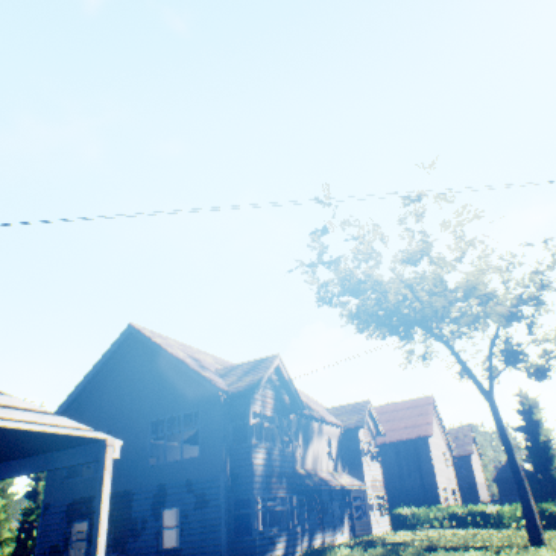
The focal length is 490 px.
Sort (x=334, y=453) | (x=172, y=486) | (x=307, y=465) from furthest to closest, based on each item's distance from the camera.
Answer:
(x=334, y=453) → (x=307, y=465) → (x=172, y=486)

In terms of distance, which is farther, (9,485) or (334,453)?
(9,485)

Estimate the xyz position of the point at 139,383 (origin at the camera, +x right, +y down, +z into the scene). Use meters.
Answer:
(-6.73, 5.19, 25.29)

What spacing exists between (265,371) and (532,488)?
170 ft

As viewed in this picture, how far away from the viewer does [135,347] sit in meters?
26.3

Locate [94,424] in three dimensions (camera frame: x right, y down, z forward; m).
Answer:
(-8.92, 7.23, 25.65)

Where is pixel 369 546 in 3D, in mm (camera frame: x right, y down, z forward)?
(4947, 13873, 25846)

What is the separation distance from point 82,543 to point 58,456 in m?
17.6

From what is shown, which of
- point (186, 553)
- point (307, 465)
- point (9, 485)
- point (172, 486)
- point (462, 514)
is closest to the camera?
point (186, 553)

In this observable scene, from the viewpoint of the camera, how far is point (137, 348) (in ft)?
85.9

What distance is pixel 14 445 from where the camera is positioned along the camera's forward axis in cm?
1154

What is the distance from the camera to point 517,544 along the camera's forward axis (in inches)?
980

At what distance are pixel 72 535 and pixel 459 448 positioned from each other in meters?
58.5

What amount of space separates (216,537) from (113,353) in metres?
10.6

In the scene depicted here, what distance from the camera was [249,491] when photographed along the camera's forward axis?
69.1 ft

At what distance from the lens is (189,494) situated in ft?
71.4

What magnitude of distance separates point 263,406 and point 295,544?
245 inches

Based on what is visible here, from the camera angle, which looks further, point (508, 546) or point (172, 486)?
point (508, 546)

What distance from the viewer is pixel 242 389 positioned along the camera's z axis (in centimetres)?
2240

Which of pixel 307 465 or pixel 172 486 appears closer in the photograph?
pixel 172 486

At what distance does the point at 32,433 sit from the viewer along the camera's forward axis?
34.7ft

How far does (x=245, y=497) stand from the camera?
69.1 feet

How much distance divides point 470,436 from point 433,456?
98.7 ft
